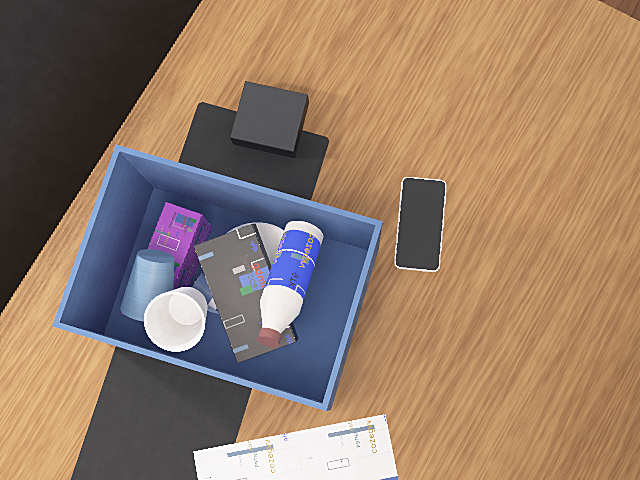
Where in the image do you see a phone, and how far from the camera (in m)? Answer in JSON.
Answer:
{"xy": [420, 224], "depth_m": 1.439}

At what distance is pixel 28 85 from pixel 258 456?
2.487ft

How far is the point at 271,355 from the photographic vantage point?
4.651 feet

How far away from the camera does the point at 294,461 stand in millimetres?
1391

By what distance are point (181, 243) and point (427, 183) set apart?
0.397 m

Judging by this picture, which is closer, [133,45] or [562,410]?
[562,410]

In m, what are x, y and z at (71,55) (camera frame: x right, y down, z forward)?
(-0.457, -0.339, 1.691)

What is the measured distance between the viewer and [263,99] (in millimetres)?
1451

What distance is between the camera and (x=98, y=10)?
1695 millimetres

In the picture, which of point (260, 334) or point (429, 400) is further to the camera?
point (429, 400)

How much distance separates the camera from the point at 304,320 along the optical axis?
1.425m

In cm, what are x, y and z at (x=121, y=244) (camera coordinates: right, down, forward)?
(-30.0, 0.7, 139.1)

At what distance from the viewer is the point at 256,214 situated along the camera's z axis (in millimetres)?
1426

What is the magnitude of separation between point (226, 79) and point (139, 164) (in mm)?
267

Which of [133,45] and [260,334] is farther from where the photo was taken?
[133,45]

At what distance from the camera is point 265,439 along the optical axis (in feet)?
4.587

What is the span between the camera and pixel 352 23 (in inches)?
59.49

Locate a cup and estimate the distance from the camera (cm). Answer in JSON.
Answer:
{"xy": [176, 319], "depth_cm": 127.9}

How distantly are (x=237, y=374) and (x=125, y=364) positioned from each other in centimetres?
17.6
